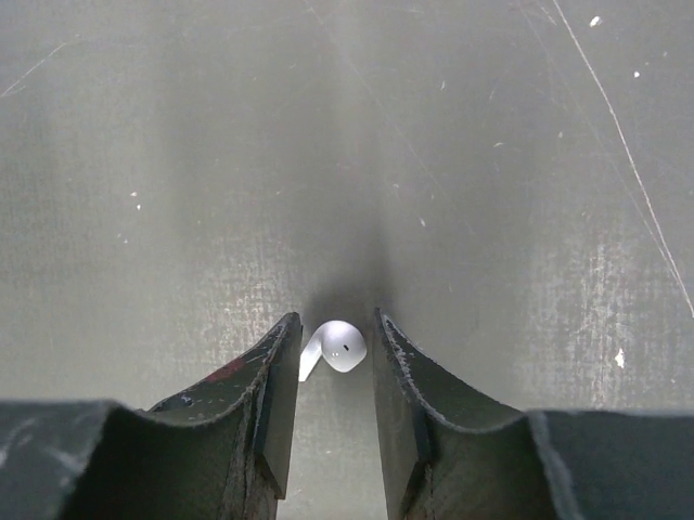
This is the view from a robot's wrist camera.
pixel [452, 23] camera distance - 0.136 meters
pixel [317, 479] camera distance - 0.163 meters
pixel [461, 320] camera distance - 0.146 meters
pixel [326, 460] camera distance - 0.162 meters
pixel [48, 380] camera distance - 0.182 meters
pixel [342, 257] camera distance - 0.152 meters
